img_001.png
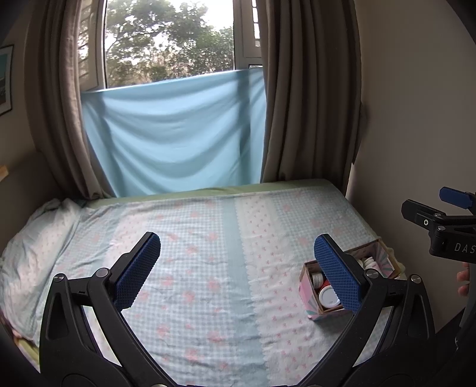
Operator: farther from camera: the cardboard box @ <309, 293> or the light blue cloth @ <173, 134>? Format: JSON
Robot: {"answer": "light blue cloth"}
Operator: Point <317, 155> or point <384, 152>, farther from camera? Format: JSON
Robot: {"answer": "point <317, 155>"}
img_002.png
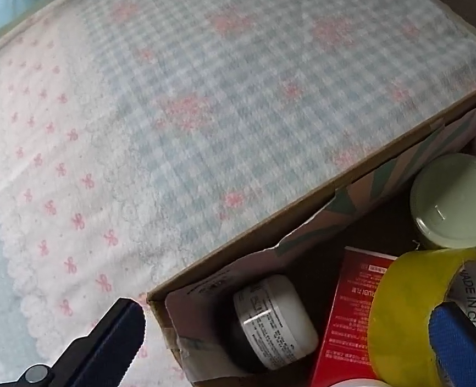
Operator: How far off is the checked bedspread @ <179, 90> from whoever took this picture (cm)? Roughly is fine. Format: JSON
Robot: {"answer_cm": 31}
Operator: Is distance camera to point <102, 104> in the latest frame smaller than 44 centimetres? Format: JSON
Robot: {"answer": true}
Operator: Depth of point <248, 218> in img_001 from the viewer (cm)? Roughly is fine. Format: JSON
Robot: {"answer_cm": 79}
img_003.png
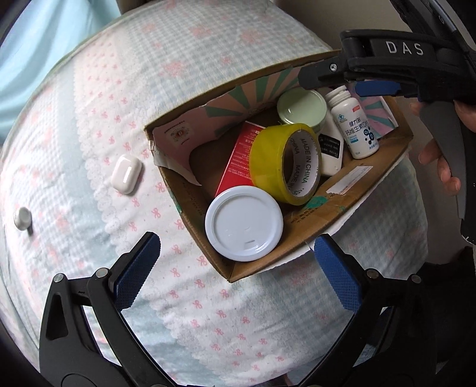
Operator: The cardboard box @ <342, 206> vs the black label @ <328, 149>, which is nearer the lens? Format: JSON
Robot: {"answer": "cardboard box"}
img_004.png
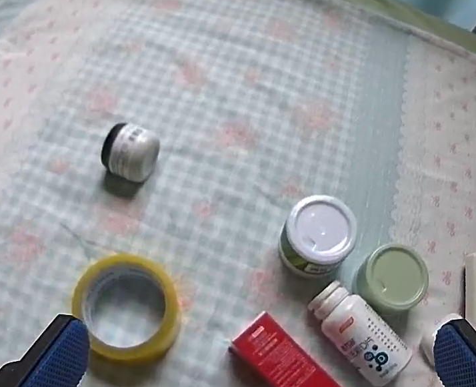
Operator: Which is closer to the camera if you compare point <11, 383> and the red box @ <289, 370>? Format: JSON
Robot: {"answer": "point <11, 383>"}
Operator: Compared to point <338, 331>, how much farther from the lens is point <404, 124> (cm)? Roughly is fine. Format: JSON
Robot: {"answer_cm": 16}
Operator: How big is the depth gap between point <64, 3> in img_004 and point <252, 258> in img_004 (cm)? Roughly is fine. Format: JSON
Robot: {"answer_cm": 16}
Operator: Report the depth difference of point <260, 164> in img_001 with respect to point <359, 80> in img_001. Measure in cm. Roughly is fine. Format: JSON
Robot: {"answer_cm": 45}
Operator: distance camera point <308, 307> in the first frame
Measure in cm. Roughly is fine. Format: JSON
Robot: {"answer_cm": 41}
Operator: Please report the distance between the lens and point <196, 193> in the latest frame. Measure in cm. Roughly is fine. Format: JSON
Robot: {"answer_cm": 43}
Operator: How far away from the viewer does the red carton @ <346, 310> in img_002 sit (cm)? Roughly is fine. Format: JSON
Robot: {"answer_cm": 18}
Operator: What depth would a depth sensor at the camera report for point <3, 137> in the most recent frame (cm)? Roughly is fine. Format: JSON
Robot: {"answer_cm": 43}
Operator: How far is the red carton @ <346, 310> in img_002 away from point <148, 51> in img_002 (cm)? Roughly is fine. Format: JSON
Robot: {"answer_cm": 33}
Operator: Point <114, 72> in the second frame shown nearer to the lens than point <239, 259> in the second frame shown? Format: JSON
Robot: {"answer": false}
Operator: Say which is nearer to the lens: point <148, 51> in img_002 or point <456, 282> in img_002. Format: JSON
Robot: {"answer": "point <456, 282> in img_002"}
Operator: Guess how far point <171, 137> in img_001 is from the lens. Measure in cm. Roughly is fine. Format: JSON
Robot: {"answer_cm": 102}
